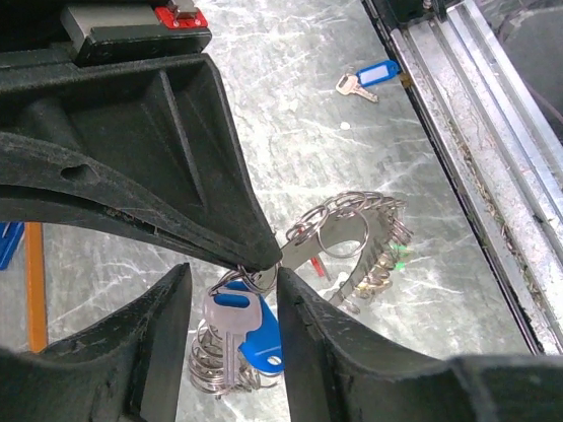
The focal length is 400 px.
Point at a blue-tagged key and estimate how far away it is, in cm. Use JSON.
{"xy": [381, 72], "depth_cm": 45.1}
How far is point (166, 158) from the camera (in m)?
0.13
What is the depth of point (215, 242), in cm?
13.5
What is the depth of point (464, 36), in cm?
42.7
